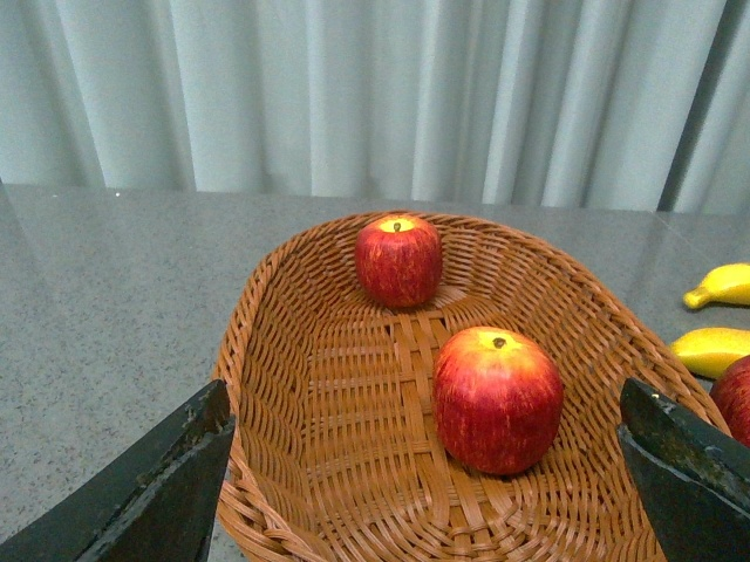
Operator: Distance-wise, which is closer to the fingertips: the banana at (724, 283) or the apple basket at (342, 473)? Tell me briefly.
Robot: The nearer one: the apple basket.
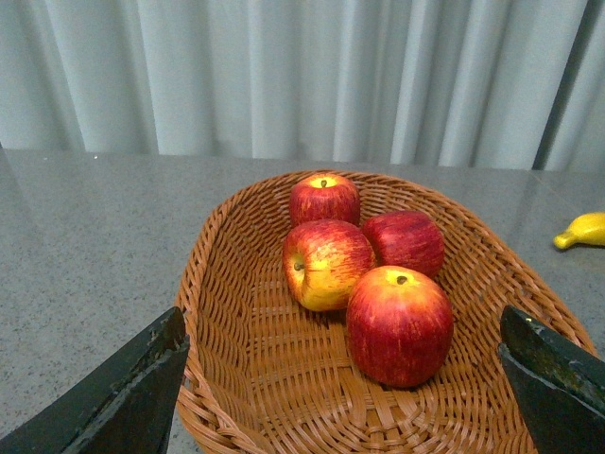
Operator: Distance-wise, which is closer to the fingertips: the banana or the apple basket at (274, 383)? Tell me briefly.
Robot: The nearer one: the apple basket.
